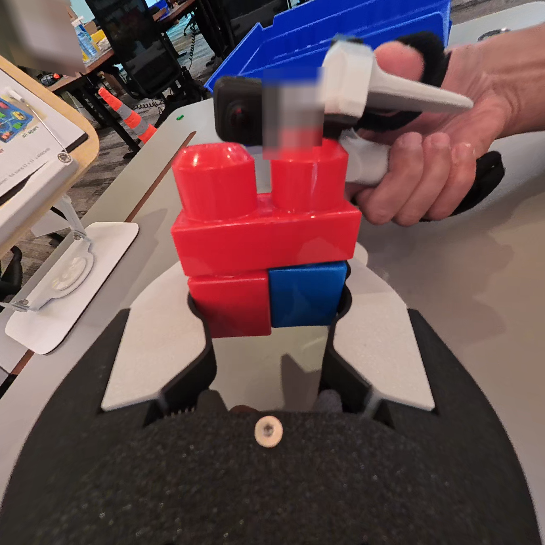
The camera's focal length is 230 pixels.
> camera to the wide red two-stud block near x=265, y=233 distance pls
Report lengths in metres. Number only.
0.077
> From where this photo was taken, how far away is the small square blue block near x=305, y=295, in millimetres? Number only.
95
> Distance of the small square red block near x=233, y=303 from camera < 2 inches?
Nope
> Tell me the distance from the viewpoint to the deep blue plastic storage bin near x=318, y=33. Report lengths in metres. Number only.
0.386
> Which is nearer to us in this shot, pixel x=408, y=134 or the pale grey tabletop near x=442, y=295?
pixel x=408, y=134
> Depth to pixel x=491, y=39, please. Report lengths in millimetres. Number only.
147
